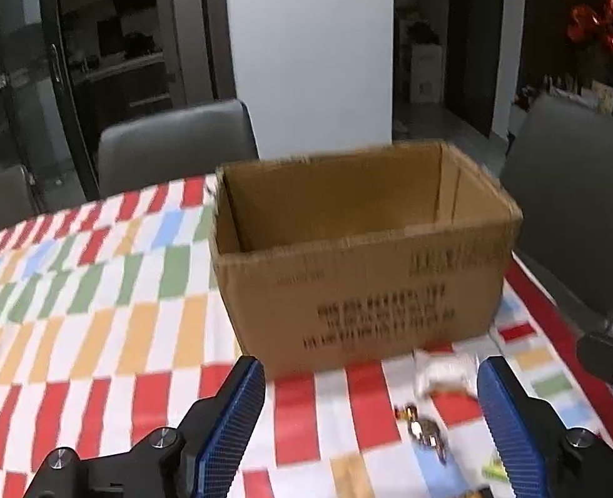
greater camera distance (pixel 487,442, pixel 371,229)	Pixel 371,229
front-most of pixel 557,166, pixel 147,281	Pixel 147,281
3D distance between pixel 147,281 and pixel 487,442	0.44m
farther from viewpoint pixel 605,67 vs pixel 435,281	Pixel 605,67
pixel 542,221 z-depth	0.72m
